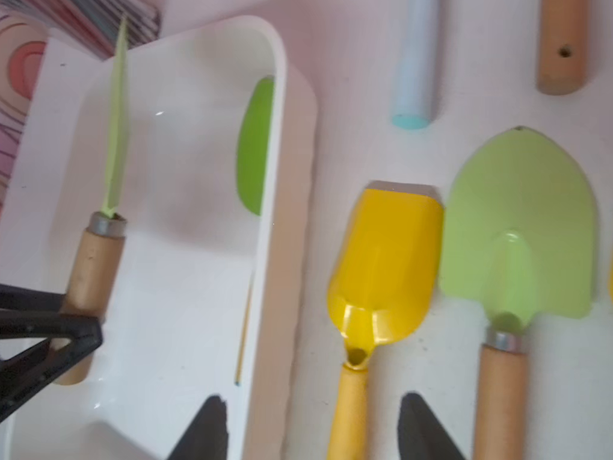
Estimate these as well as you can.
> Estimate how far the yellow scoop @ (384, 265) sits to the left or right of the gripper tips.
[1] 4.2 cm to the left
[2] 4.2 cm to the right
[2]
> What's the approach-axis offset to the yellow scoop @ (384, 265) from the fingertips?
[1] 13.6 cm
[2] 7.1 cm
[1]
